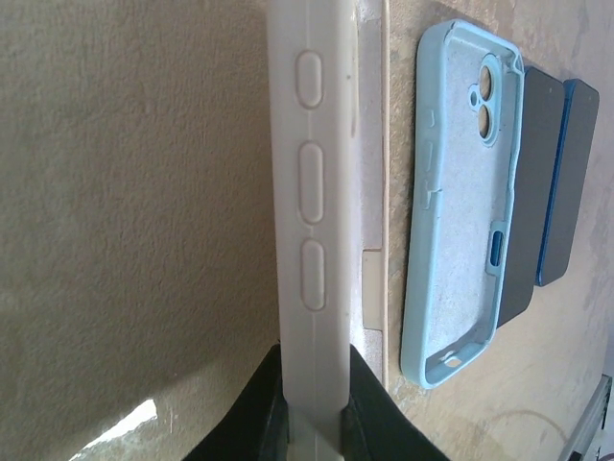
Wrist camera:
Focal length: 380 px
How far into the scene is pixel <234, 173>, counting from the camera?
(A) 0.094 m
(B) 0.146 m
A
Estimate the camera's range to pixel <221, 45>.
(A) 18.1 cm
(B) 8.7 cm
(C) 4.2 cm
B
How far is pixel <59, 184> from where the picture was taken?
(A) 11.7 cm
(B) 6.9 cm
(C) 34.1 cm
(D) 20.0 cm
B
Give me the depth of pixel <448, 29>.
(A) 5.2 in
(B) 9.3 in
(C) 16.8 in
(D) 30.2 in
A
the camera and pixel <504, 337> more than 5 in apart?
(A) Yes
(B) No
A
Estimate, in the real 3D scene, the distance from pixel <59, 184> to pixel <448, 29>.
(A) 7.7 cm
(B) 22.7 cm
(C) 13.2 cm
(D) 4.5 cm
C
